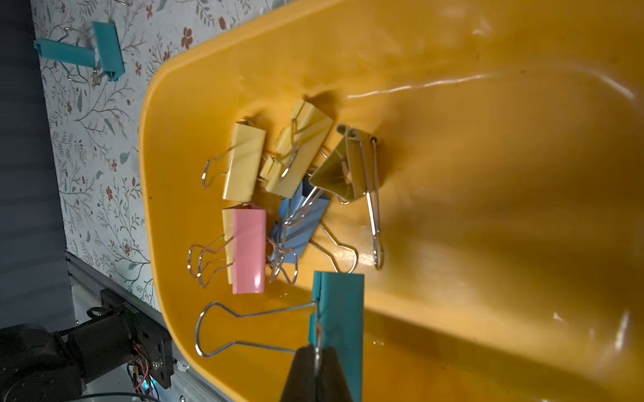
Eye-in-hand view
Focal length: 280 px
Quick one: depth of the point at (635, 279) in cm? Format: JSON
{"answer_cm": 10.0}
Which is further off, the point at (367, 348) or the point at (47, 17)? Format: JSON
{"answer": "point at (47, 17)"}
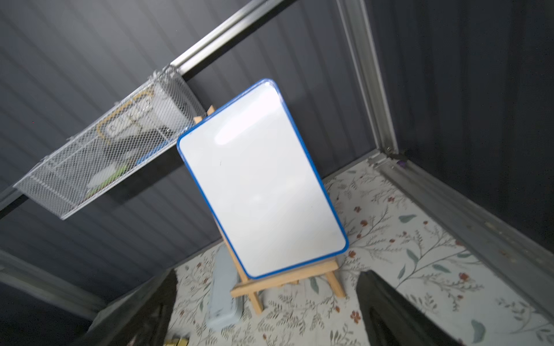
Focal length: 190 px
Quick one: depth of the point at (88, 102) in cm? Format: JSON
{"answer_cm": 44.2}
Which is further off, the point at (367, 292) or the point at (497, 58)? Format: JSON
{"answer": "point at (497, 58)"}
